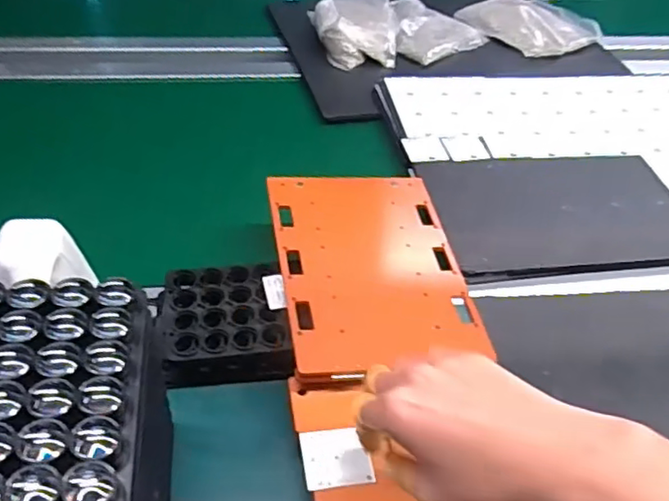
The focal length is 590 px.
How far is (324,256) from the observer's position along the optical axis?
1.723 ft

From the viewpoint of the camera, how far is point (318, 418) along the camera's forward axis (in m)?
0.430

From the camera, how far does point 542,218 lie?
65.7 cm

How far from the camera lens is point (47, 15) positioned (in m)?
1.370

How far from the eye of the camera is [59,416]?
0.270 m

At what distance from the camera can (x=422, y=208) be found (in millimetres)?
589

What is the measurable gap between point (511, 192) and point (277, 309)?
322 millimetres

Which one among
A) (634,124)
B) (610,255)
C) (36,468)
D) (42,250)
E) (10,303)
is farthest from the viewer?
(634,124)

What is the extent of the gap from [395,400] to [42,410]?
0.574ft

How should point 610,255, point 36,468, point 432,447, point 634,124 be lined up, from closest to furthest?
point 36,468, point 432,447, point 610,255, point 634,124

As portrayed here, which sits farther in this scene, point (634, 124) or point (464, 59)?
point (464, 59)

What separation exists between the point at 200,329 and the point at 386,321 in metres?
0.152

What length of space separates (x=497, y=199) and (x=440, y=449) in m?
0.435

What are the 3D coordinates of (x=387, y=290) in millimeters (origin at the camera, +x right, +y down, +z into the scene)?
(44, 35, 503)

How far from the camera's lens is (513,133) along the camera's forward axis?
0.768 metres

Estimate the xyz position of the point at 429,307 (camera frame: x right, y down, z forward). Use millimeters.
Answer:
(78, 49, 496)

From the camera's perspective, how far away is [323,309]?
480 mm

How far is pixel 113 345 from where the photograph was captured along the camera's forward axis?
304 mm

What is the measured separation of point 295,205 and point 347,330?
0.153 m

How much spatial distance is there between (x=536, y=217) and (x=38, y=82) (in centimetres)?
65.3

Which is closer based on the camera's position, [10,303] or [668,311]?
[10,303]

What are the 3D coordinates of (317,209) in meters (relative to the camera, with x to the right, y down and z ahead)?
(-0.017, -0.037, 0.572)

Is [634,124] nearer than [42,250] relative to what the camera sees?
No
